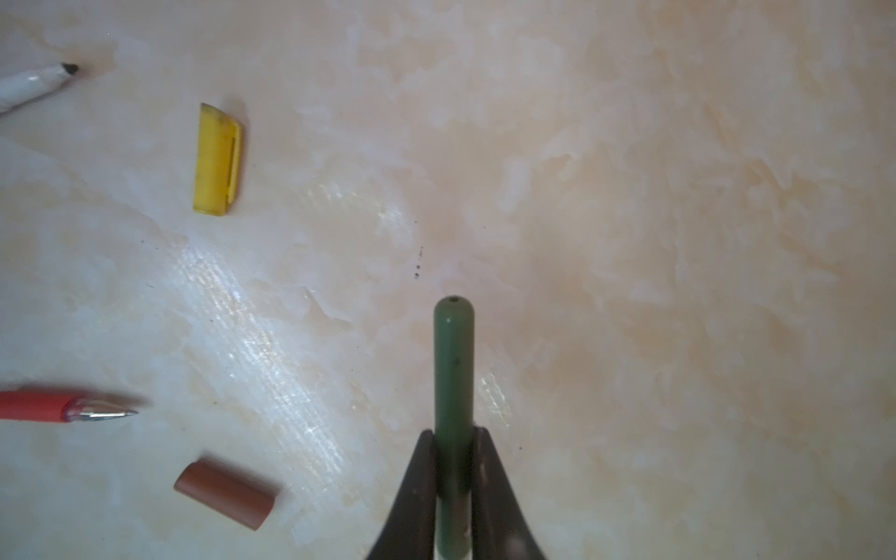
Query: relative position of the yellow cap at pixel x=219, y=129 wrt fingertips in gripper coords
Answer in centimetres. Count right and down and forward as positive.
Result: (-9.5, -7.6, 7.9)
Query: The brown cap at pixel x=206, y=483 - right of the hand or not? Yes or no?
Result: No.
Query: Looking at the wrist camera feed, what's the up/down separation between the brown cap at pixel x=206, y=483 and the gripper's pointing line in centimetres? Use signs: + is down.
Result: 5.9
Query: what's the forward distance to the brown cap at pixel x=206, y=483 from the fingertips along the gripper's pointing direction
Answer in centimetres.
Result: 2.5
